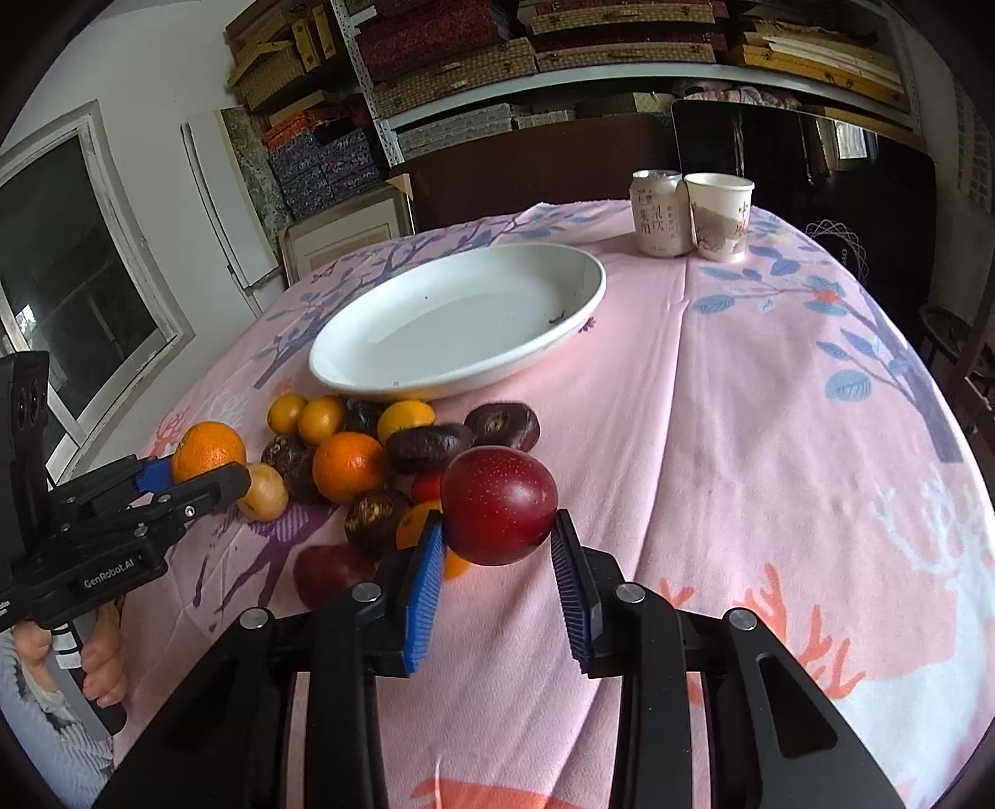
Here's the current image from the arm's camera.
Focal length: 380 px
Operator: Looking at the picture, what's the actual width of the dark red plum (centimetres)? A rough figure will do. Digits only.
Robot: 4
Operator: Which of the pink printed tablecloth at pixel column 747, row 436 or the dark red plum is the shorter distance from the camera?
Robot: dark red plum
Operator: The pink printed tablecloth to the dark red plum at pixel column 499, row 506, how far (centimetres)? A rough figure will do. Digits only.
Robot: 15
